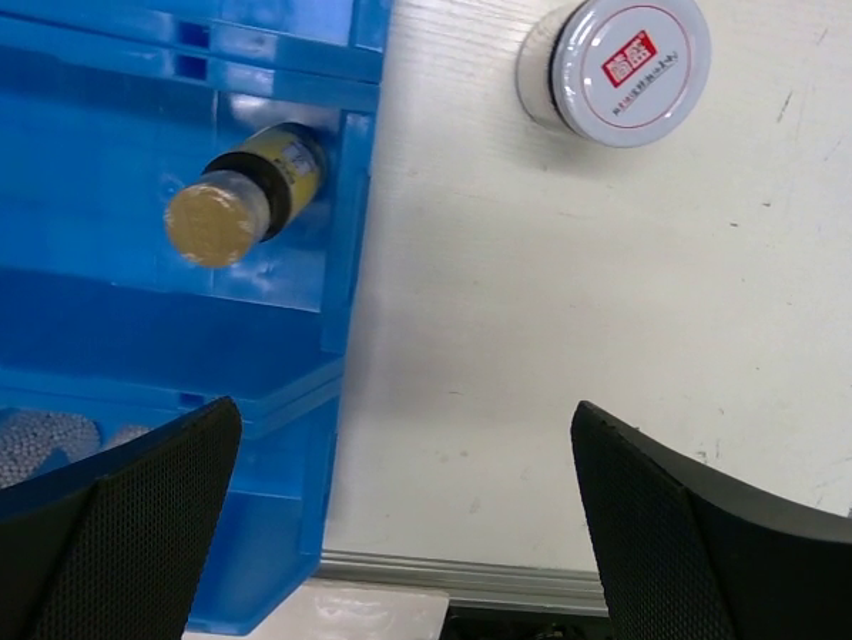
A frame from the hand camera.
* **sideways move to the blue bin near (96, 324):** left by 17.1cm
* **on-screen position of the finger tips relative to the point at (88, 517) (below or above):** above
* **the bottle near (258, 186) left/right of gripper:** left
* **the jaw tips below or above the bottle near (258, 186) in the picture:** below
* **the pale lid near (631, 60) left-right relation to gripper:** right
